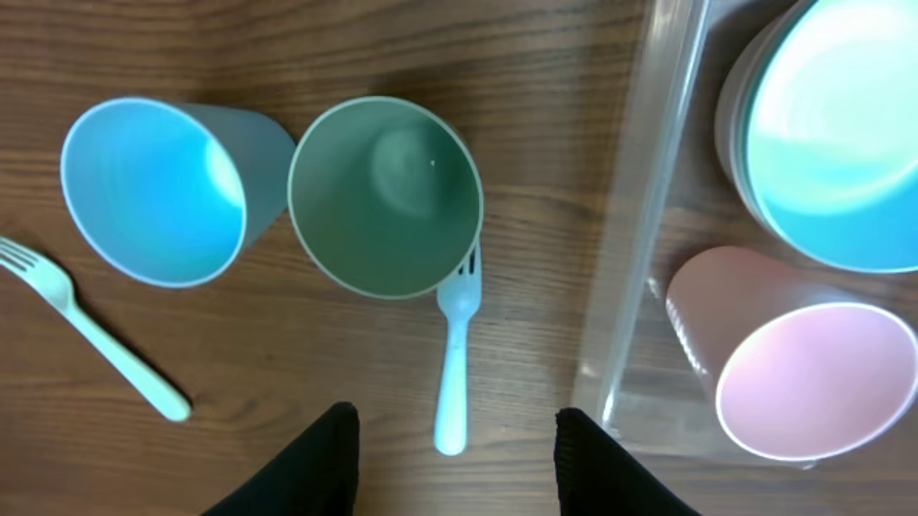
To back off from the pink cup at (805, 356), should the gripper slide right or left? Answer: left
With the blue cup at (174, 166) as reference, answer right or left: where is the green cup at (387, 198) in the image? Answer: right
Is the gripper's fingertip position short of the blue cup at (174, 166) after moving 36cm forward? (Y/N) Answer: N.
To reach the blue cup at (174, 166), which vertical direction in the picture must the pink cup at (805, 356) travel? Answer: up
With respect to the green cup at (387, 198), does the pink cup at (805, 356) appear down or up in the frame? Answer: down
